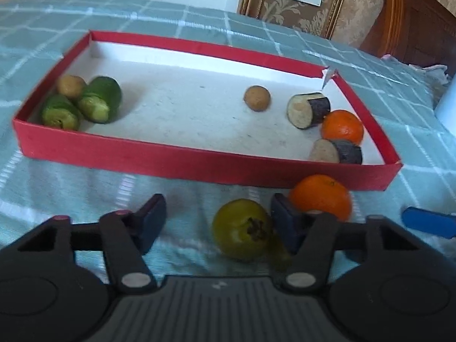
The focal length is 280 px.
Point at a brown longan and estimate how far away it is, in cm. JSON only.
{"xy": [256, 97], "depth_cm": 27.4}
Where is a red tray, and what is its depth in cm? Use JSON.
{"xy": [188, 160], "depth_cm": 17.6}
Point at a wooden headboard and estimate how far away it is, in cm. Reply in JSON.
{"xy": [415, 17], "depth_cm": 97.4}
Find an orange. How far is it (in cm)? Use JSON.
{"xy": [320, 196], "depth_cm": 16.1}
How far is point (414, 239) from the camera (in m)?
0.070
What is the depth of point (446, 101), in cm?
42.0
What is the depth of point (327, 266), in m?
0.066
